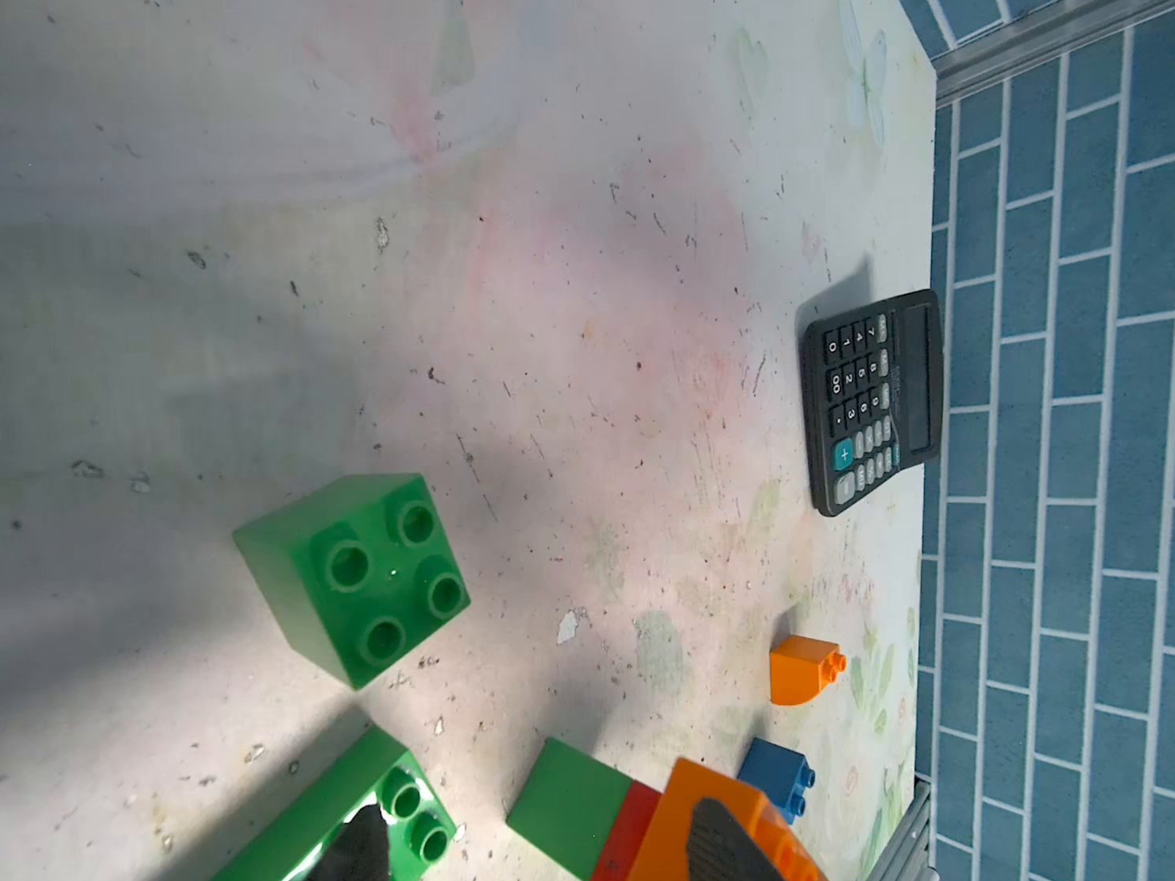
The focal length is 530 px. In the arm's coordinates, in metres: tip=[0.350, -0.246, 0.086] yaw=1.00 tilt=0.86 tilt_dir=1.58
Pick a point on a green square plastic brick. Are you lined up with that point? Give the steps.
Green square plastic brick: at (347, 556)
Going straight down, the gripper lands at: (357, 697)
Error right in the image ≈ -0.019 m
Error up in the image ≈ 0.041 m
Image right, in the arm's axes = (cos(yaw), sin(yaw)) = (cos(1.00), sin(1.00)) = (0.540, 0.841)
Image up, in the arm's axes = (-sin(yaw), cos(yaw)) = (-0.841, 0.540)
Move = error right × image right + error up × image up = -0.019 × (0.540, 0.841) + 0.041 × (-0.841, 0.540) = (-0.045, 0.006) m
Goal = tip + move = (0.350, -0.246) + (-0.045, 0.006) = (0.305, -0.240) m
Length of the move = √((-0.045)² + 0.006²) = 0.045 m
Lined up (within 0.02 m)? 0.045 ≥ 0.02, so no
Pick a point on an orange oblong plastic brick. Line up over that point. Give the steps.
Orange oblong plastic brick: at (808, 662)
Going straight down, the gripper lands at: (357, 697)
Error right in the image ≈ 0.257 m
Error up in the image ≈ -0.042 m (measured in the arm's xy plane; from this camera angle, the point appears above the landing spot)
Image right, in the arm's axes = (cos(yaw), sin(yaw)) = (cos(1.00), sin(1.00)) = (0.540, 0.841)
Image up, in the arm's axes = (-sin(yaw), cos(yaw)) = (-0.841, 0.540)
Move = error right × image right + error up × image up = 0.257 × (0.540, 0.841) + (-0.042) × (-0.841, 0.540) = (0.174, 0.193) m
Goal = tip + move = (0.350, -0.246) + (0.174, 0.193) = (0.524, -0.053) m
Length of the move = √(0.174² + 0.193²) = 0.260 m
Lined up before the move (within 0.02 m)? 0.260 ≥ 0.02, so no
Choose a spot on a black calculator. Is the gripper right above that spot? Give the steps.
Black calculator: at (871, 354)
Going straight down, the gripper lands at: (357, 697)
Error right in the image ≈ 0.345 m
Error up in the image ≈ 0.134 m
Image right, in the arm's axes = (cos(yaw), sin(yaw)) = (cos(1.00), sin(1.00)) = (0.540, 0.841)
Image up, in the arm's axes = (-sin(yaw), cos(yaw)) = (-0.841, 0.540)
Move = error right × image right + error up × image up = 0.345 × (0.540, 0.841) + 0.134 × (-0.841, 0.540) = (0.074, 0.363) m
Goal = tip + move = (0.350, -0.246) + (0.074, 0.363) = (0.424, 0.117) m
Length of the move = √(0.074² + 0.363²) = 0.370 m
Lined up (within 0.02 m)? 0.370 ≥ 0.02, so no
